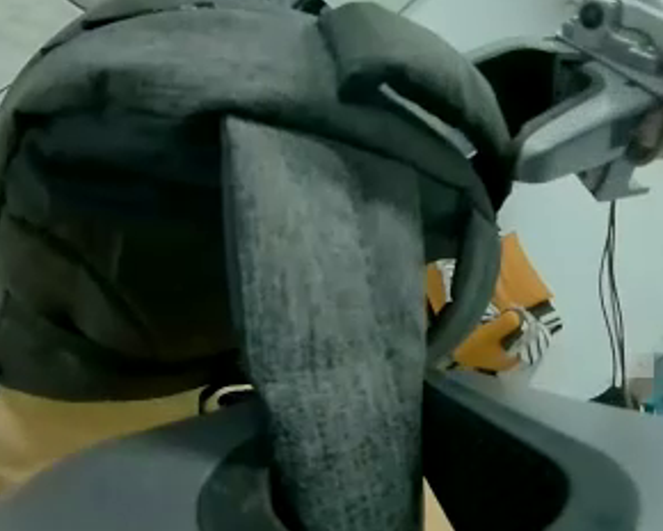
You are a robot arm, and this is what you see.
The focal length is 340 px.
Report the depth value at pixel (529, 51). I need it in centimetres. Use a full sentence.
Seen from the camera, pixel (529, 51) lies at a depth of 15.2 centimetres.
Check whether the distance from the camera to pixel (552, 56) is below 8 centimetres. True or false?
False
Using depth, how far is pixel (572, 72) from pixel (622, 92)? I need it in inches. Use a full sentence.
A string stretched from pixel (572, 72) to pixel (622, 92) would measure 1.5 inches.
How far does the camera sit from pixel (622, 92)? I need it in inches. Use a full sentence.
Looking through the camera, pixel (622, 92) is about 4.7 inches away.
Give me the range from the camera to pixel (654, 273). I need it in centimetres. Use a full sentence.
The camera is separated from pixel (654, 273) by 152.2 centimetres.
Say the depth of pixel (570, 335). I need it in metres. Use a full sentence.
Looking through the camera, pixel (570, 335) is about 1.841 metres away.
